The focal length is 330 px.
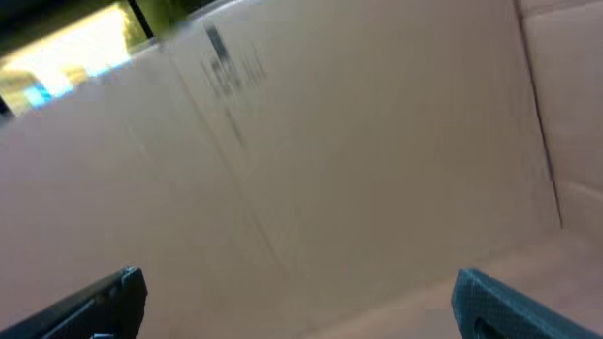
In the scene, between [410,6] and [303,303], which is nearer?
[410,6]

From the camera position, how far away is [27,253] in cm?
69.7

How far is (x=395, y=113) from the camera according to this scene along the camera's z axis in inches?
27.08

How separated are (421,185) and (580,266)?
361mm

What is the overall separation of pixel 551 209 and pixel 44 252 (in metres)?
1.17

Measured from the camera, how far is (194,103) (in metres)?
0.65

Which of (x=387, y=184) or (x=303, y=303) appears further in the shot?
(x=303, y=303)

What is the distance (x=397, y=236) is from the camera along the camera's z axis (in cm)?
77.0

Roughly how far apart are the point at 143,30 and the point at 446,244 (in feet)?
8.23

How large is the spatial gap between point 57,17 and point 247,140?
253.3cm

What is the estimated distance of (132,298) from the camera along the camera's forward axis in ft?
0.29

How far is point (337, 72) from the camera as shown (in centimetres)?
65.5

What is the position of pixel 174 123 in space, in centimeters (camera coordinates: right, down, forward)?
(-25.9, -9.4, 65.4)

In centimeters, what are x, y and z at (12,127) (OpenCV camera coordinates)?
(-57.5, -8.4, 62.6)

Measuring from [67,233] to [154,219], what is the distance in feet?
0.63

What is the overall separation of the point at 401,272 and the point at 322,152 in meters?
0.36

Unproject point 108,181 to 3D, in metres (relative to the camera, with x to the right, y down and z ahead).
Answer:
(-0.408, 0.025, 0.673)

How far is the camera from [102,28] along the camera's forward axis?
92.21 inches

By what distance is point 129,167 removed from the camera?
2.193ft

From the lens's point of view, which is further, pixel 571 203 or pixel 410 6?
pixel 571 203

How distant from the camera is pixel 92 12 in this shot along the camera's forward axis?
2300 millimetres
